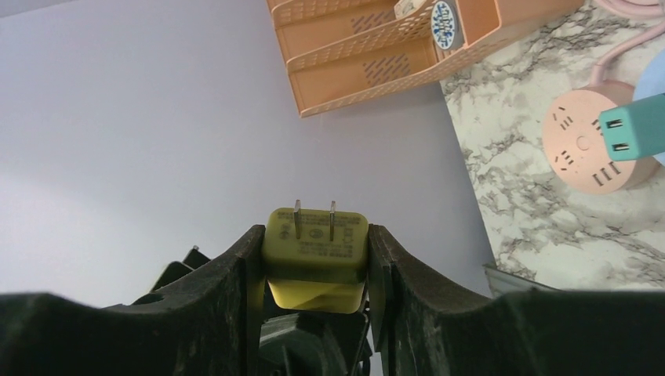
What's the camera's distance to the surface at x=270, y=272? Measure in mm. 128 millimeters
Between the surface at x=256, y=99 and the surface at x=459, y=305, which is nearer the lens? the surface at x=459, y=305
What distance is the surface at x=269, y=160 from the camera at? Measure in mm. 661 millimeters
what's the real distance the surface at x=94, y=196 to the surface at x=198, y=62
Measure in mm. 323 millimeters
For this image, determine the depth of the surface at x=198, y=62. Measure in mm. 655 millimeters
